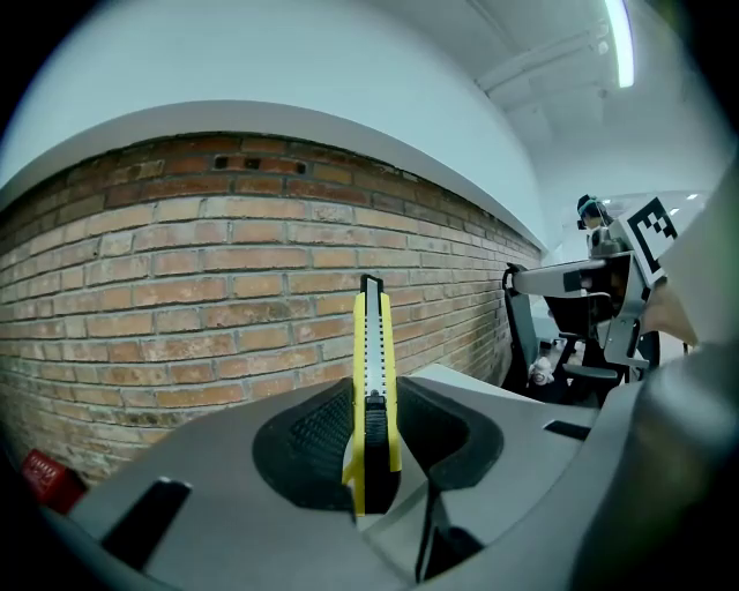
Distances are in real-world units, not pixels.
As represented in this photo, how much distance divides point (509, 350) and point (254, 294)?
5.243 ft

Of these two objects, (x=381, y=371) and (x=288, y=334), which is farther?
(x=288, y=334)

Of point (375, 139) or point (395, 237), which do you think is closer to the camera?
point (375, 139)

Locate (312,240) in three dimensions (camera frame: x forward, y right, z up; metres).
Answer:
(0.384, -0.135, 0.128)

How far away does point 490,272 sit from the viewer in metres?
0.834

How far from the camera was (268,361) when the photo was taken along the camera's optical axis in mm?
341

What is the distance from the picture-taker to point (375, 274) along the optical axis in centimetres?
47.4

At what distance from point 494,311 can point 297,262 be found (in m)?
1.035

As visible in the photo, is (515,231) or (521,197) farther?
(515,231)

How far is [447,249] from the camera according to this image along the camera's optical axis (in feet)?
2.071

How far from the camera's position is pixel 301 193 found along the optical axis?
36.2cm

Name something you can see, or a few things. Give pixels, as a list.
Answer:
- ceiling tube [624,45]

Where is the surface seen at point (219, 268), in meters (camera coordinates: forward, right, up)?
(0.287, -0.305, 0.056)

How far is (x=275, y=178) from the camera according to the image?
0.327 metres

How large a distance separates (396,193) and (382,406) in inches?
22.42

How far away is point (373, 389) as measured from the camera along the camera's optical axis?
0.313ft

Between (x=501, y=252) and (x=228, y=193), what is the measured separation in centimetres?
129.9

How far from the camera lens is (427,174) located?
1.584 ft
